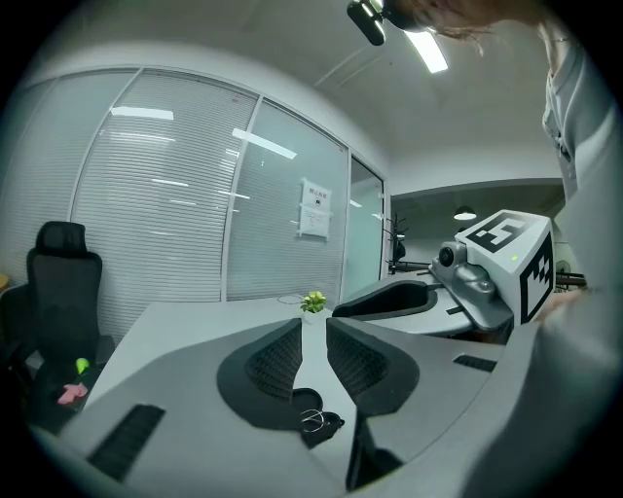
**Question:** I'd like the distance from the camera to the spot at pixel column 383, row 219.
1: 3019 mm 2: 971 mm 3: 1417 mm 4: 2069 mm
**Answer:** 4

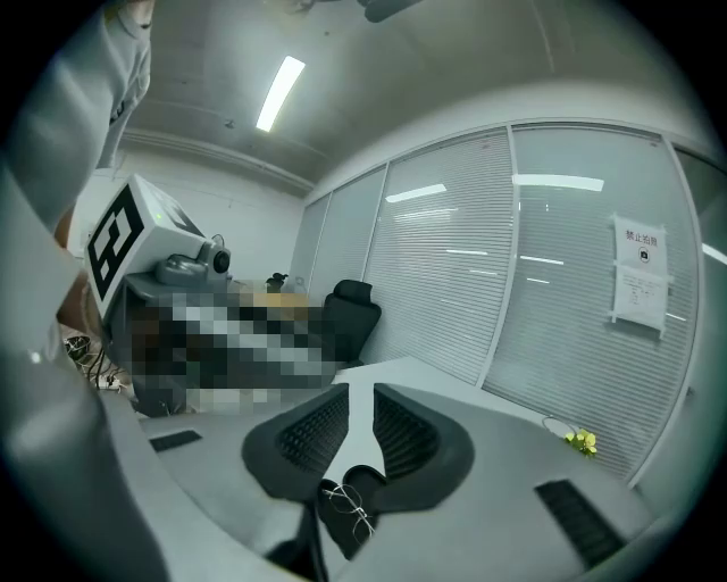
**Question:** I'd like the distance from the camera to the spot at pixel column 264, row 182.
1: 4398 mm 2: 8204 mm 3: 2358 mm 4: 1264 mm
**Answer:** 3

